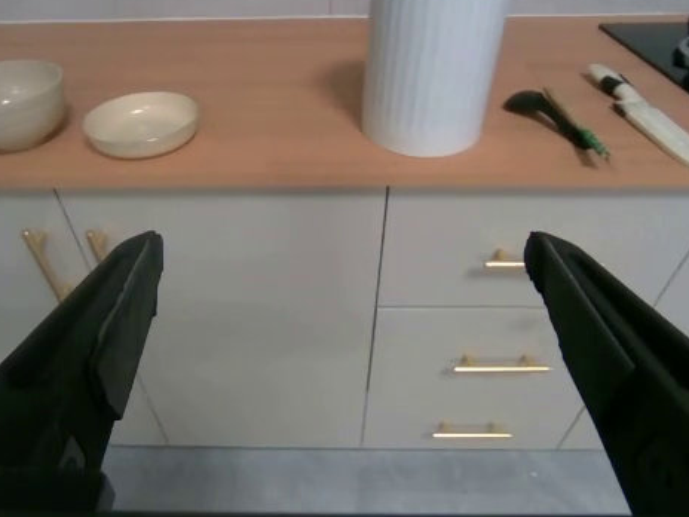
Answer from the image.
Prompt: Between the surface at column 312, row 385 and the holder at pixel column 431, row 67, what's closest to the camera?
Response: The holder at pixel column 431, row 67

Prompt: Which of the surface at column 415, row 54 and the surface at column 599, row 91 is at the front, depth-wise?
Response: The surface at column 415, row 54

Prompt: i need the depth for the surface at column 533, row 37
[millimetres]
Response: 819 millimeters

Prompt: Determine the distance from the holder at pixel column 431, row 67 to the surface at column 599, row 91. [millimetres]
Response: 329 millimeters

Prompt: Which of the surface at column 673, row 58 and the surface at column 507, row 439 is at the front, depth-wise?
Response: The surface at column 673, row 58

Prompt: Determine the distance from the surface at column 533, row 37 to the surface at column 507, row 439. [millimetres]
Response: 702 millimeters

